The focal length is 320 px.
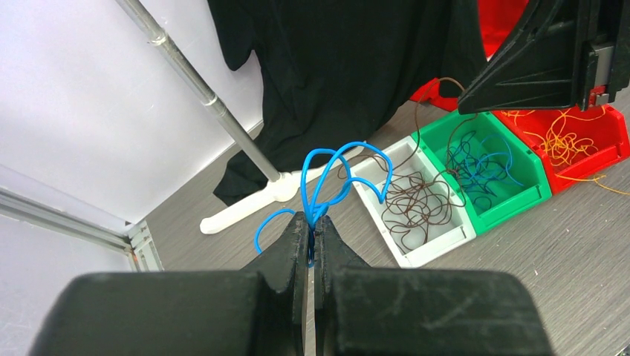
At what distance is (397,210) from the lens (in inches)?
21.69

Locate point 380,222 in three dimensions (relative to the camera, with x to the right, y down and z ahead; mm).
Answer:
(97, 62, 476)

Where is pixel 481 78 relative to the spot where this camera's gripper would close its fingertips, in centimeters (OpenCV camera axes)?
(13.4, -9.8, 10.2)

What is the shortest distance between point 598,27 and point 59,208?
2.722 ft

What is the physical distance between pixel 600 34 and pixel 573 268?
365 millimetres

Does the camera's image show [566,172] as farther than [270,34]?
No

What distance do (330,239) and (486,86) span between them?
0.216 m

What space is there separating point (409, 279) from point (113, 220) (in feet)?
2.769

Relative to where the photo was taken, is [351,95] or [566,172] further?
[351,95]

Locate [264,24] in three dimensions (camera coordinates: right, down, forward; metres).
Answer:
(-0.087, -0.270, 0.555)

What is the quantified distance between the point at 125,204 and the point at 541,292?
2.618ft

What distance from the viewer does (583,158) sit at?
481mm

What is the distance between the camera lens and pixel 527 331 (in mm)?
31

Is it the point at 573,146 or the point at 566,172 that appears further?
the point at 573,146

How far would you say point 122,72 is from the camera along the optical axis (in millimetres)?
555

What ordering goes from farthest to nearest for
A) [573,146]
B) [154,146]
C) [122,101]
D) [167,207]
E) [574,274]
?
[167,207] > [154,146] > [122,101] > [573,146] > [574,274]

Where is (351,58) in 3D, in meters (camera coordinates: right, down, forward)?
(0.057, -0.189, 0.497)

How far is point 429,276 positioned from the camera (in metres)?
0.034

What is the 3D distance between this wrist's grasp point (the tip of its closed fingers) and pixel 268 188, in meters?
0.494

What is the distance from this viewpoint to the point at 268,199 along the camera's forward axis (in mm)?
639

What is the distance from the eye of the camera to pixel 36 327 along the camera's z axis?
1.521 feet

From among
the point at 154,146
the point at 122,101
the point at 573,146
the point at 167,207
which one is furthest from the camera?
the point at 167,207

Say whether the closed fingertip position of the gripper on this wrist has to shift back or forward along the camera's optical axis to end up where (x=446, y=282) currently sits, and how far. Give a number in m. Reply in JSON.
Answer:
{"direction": "back", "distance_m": 0.116}

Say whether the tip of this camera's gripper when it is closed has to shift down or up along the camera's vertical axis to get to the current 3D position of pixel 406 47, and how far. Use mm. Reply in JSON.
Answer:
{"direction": "up", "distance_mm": 195}

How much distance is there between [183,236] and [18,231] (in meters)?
0.270

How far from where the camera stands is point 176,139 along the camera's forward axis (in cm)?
68.8

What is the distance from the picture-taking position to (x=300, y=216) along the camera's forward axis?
134 millimetres
